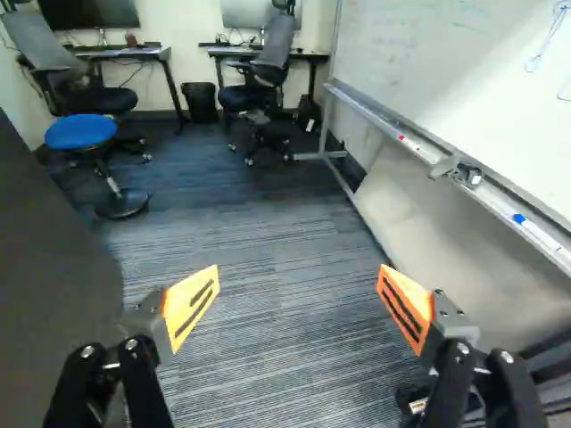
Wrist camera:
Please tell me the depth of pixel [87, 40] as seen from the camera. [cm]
209.6 centimeters.
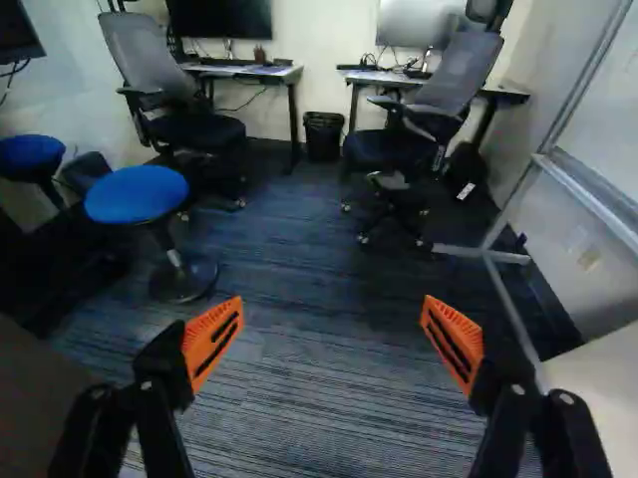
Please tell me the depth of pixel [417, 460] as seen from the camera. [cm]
75.7 centimeters.
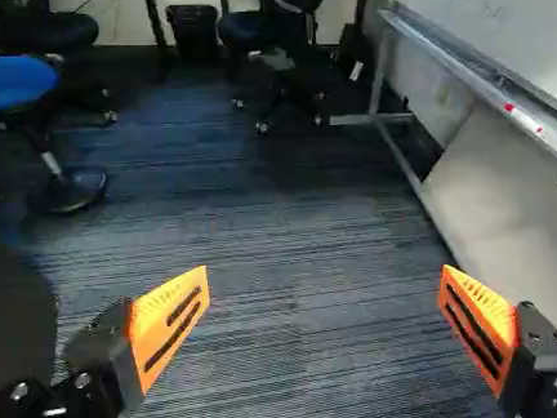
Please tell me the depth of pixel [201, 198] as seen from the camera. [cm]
149.2 centimeters.
